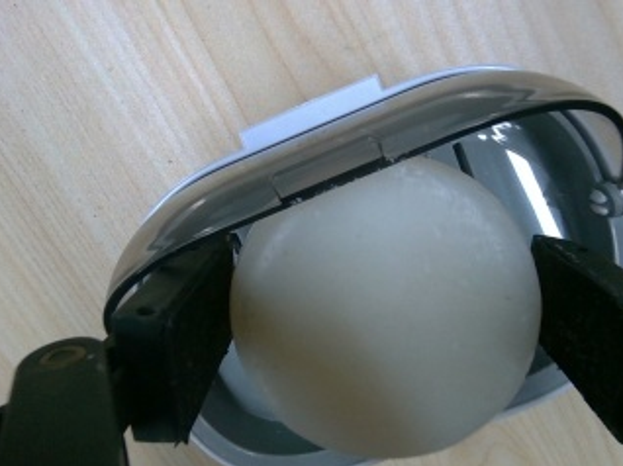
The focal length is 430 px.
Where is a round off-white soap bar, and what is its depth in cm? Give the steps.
Pixel: (386, 304)
Opposite edges: (251, 376), (531, 259)
Apparent size = sqrt((531 - 251)^2 + (376 - 259)^2) = 303 px
Real size ≈ 5.9 cm
Depth = focal length * real size / apparent size = 430 * 5.9 / 303 = 8.4 cm
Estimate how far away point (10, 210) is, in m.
0.145
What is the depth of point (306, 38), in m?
0.134
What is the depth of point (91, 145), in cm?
14.0
